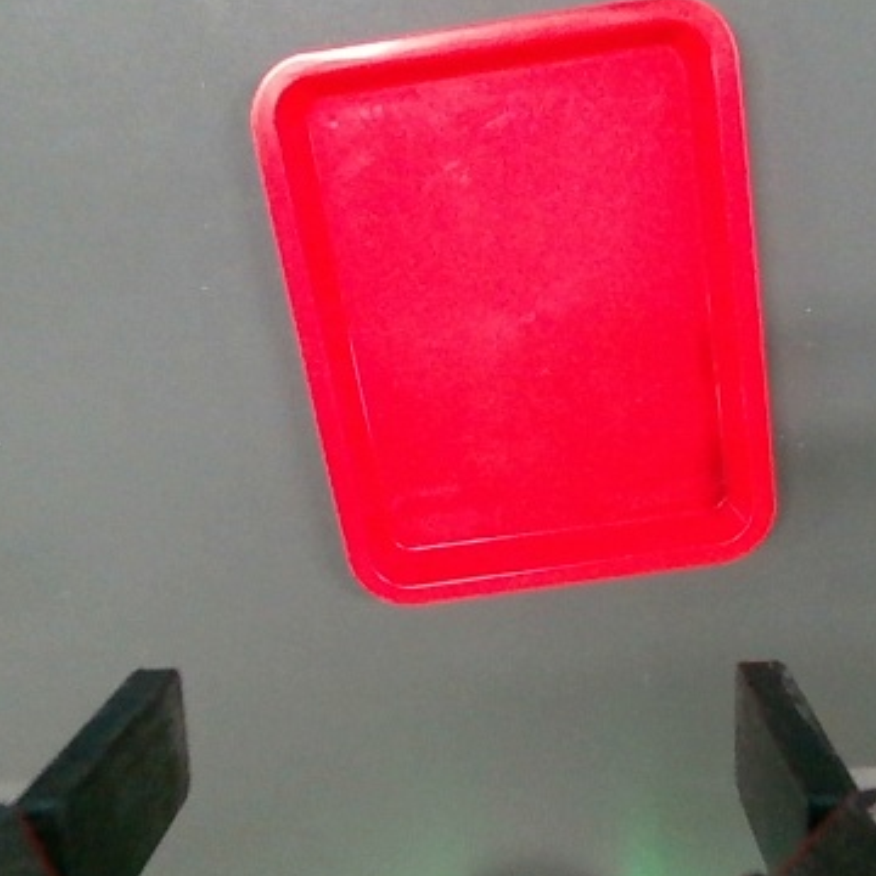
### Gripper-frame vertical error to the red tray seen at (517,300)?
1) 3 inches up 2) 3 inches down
1) 3 inches up

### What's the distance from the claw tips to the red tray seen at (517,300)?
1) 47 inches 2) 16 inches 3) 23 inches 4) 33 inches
2) 16 inches

